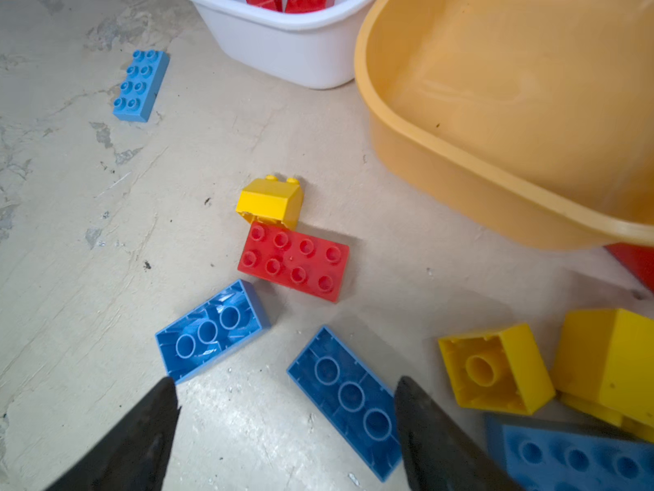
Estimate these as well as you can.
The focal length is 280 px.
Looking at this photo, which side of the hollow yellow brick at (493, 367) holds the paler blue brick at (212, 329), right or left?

left

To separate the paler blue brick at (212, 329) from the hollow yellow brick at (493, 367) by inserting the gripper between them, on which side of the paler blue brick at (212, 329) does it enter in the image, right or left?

right

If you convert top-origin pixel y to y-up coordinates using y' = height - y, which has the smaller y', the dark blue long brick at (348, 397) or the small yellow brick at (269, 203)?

the dark blue long brick

